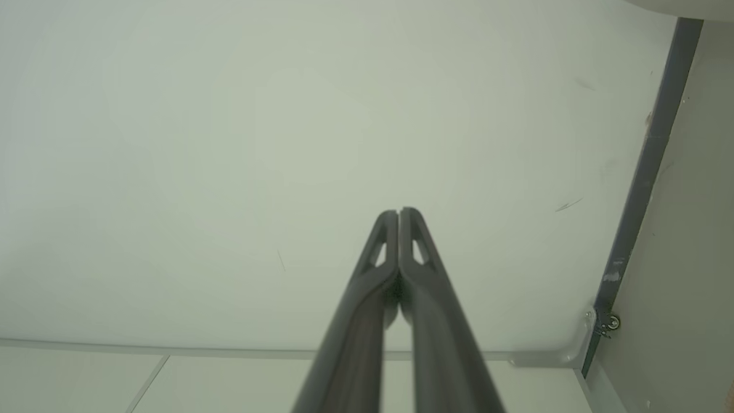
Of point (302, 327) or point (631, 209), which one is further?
point (302, 327)

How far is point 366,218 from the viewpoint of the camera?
87.2 cm

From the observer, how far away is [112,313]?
1093 mm

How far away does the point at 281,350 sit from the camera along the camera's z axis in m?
1.117

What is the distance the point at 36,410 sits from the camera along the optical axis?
931 millimetres

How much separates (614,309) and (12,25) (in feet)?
5.019

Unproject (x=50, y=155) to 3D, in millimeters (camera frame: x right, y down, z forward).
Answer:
(-726, -116, 849)

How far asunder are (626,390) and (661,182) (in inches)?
22.02

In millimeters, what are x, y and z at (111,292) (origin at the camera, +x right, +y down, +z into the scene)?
(-746, 251, 1049)

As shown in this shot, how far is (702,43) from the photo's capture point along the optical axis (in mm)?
648

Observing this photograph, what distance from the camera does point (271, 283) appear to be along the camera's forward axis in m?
0.997

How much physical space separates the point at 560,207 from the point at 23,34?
3.897ft

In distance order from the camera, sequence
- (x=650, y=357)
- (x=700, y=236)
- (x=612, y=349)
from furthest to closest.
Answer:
(x=612, y=349)
(x=650, y=357)
(x=700, y=236)

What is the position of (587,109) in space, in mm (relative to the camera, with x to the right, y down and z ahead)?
(454, -200, 735)

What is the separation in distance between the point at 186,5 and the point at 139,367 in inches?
39.05

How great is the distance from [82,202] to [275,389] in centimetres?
69.1

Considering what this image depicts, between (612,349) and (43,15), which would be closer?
(43,15)

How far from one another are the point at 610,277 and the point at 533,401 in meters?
0.404

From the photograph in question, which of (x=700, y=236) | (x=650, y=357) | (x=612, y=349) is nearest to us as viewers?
(x=700, y=236)

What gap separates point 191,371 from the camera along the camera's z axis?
104.2cm

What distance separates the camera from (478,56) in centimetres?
70.6

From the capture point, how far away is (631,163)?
0.778 m
